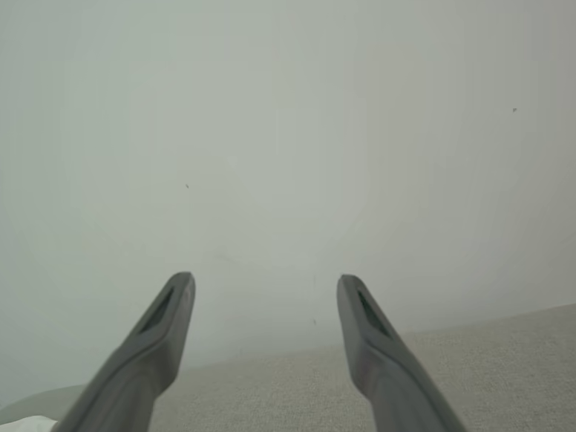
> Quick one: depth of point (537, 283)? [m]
0.617 m
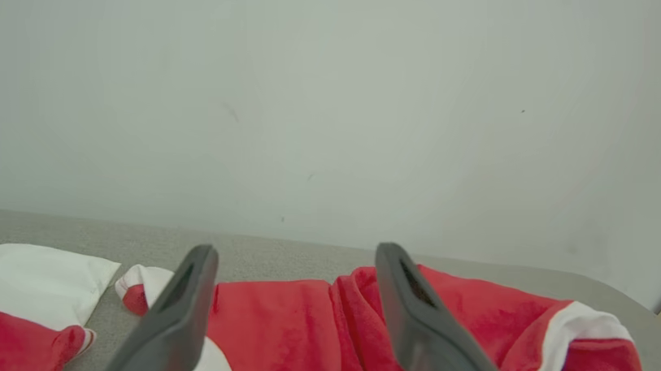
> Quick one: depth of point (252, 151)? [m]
0.630 m
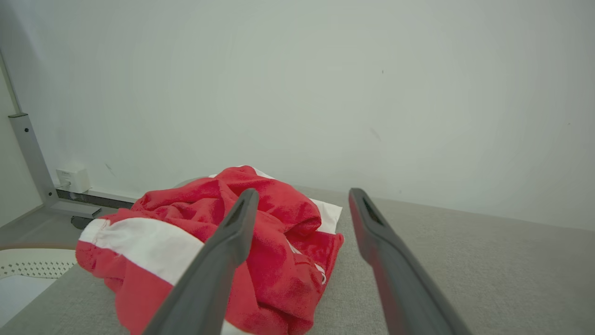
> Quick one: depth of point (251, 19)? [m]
0.557 m
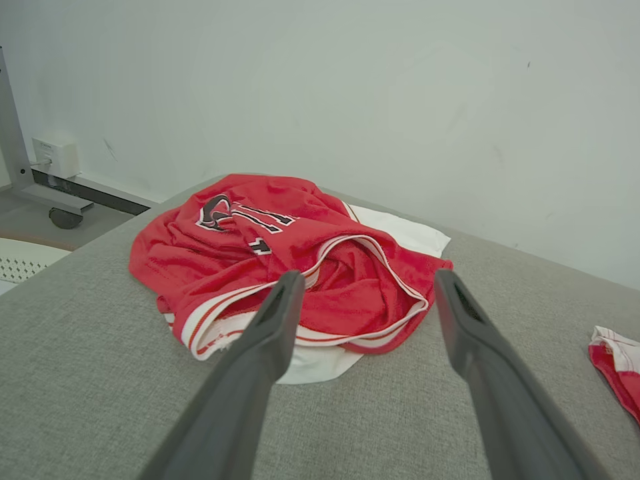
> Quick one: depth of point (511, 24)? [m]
0.500 m
